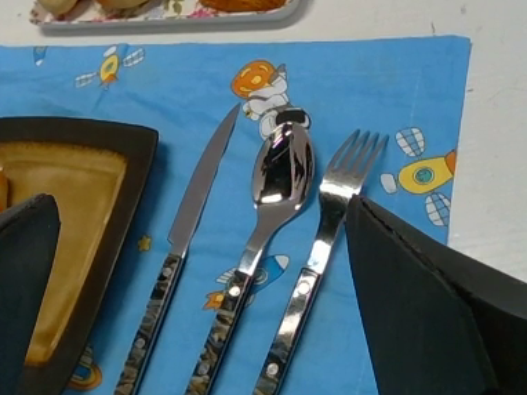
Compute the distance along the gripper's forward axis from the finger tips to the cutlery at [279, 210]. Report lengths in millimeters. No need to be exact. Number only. 100
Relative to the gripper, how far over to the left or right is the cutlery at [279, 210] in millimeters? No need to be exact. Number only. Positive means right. +40
